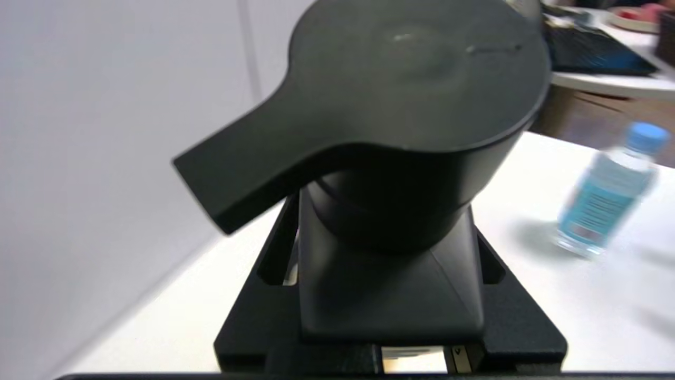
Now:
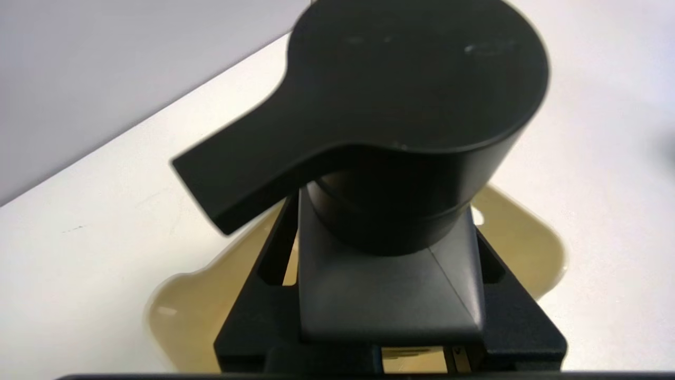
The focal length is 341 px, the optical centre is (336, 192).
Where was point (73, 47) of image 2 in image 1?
[131, 249]
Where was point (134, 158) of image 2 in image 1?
[163, 314]
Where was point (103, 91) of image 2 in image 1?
[143, 271]
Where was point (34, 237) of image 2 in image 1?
out of view
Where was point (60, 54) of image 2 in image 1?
[123, 255]
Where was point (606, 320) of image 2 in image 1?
hidden
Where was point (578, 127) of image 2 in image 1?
hidden
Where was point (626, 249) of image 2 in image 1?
hidden
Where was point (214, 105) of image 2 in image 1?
[215, 265]
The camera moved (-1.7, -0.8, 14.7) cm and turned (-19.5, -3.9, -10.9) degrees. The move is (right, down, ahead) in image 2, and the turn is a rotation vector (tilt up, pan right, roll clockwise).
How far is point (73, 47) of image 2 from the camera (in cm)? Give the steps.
Same point in image 1: (131, 249)
Lens distortion: small
Without the rotation = (131, 249) rotated by (19.5, 3.9, 10.9) degrees = (162, 95)
Disparity in x = 162 - 73 = 89 px
Pixels from centre = 162 - 336 = -174 px
Depth = (focal length * move right - pixels from centre * move ahead) / disparity = (341 * (-1.7) - (-174) * 14.7) / 89 = (-579.7 - (-2557.8)) / 89 = 1978.1 / 89 = 22.2 cm
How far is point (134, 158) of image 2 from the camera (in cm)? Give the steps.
Same point in image 1: (163, 314)
Lens distortion: small
Without the rotation = (163, 314) rotated by (19.5, 3.9, 10.9) degrees = (190, 162)
Disparity in x = 190 - 134 = 56 px
Pixels from centre = 190 - 336 = -146 px
Depth = (focal length * move right - pixels from centre * move ahead) / disparity = (341 * (-1.7) - (-146) * 14.7) / 56 = (-579.7 - (-2146.2)) / 56 = 1566.5 / 56 = 28.0 cm
